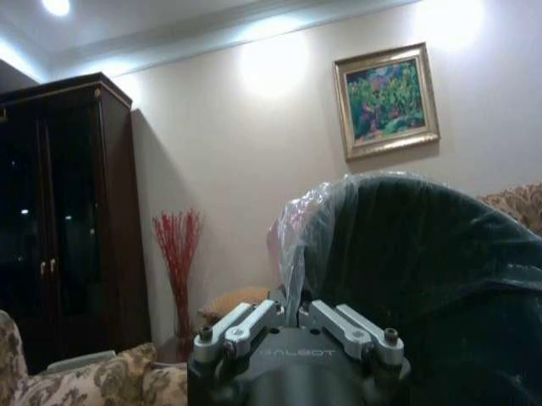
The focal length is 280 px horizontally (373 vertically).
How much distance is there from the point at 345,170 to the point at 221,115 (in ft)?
3.61

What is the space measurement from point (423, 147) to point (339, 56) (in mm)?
907

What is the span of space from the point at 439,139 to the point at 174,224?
219.5 cm

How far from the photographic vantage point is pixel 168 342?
1.97 meters

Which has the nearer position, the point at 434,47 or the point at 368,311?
the point at 368,311

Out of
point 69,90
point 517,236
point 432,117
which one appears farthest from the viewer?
point 432,117

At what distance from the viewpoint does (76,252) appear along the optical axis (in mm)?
1896

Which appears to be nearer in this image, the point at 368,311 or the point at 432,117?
the point at 368,311

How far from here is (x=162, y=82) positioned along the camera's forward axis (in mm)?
2403

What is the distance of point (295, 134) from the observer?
230.4 cm

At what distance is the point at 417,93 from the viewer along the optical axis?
89.40 inches

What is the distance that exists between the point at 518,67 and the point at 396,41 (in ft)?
3.27

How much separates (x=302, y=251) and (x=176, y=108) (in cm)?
242.1

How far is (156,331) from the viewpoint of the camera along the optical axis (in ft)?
7.31

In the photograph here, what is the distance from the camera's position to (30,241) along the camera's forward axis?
6.297 ft

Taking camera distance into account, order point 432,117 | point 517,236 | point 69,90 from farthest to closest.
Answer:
1. point 432,117
2. point 69,90
3. point 517,236

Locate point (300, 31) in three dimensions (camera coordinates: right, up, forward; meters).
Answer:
(0.218, 1.125, 2.370)

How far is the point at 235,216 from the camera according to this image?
7.475 ft

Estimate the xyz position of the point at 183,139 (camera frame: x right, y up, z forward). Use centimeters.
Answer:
(-78.8, 41.8, 235.3)

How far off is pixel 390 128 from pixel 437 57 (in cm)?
61.5

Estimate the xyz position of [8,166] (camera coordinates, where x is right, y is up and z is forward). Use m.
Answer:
(-1.936, 0.207, 1.974)

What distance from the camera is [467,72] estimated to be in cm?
228.1
